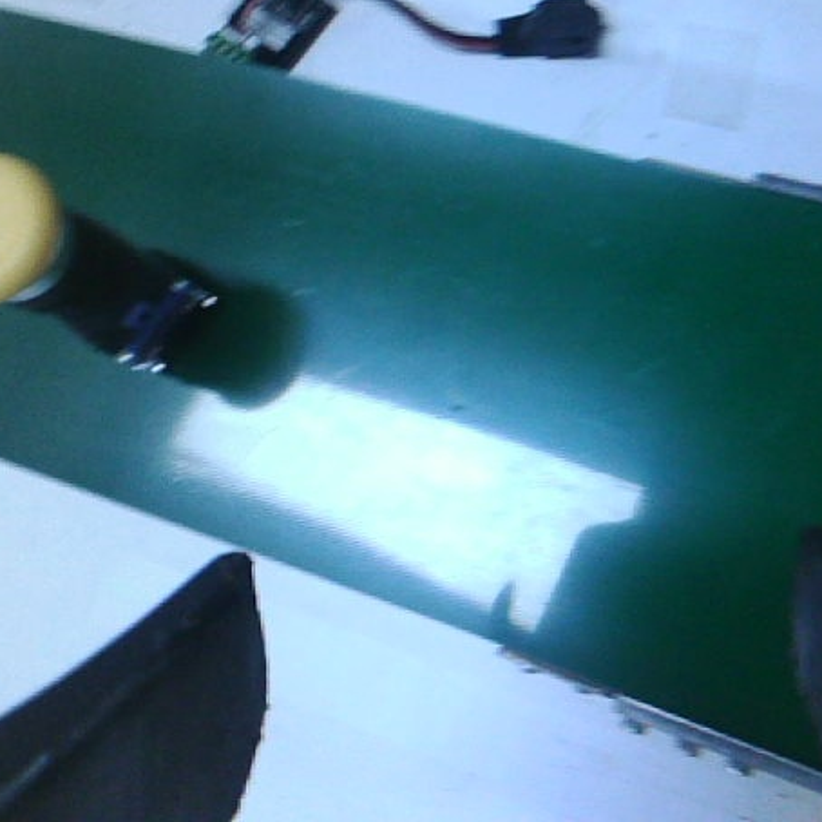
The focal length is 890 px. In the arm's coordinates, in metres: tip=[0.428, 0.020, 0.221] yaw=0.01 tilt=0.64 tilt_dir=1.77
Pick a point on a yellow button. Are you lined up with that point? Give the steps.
Yellow button: pixel (0, 205)
Spot straight below the gripper: (602, 610)
Error right in the image ≈ -0.123 m
Error up in the image ≈ 0.089 m
Image right, in the arm's axes = (cos(yaw), sin(yaw)) = (cos(0.01), sin(0.01)) = (1.000, 0.010)
Image up, in the arm's axes = (-sin(yaw), cos(yaw)) = (-0.010, 1.000)
Move = error right × image right + error up × image up = -0.123 × (1.000, 0.010) + 0.089 × (-0.010, 1.000) = (-0.124, 0.088) m
Goal = tip + move = (0.428, 0.020) + (-0.124, 0.088) = (0.304, 0.108) m
Distance to move = √((-0.124)² + 0.088²) = 0.152 m
Lined up (within 0.02 m)? 0.152 ≥ 0.02, so no
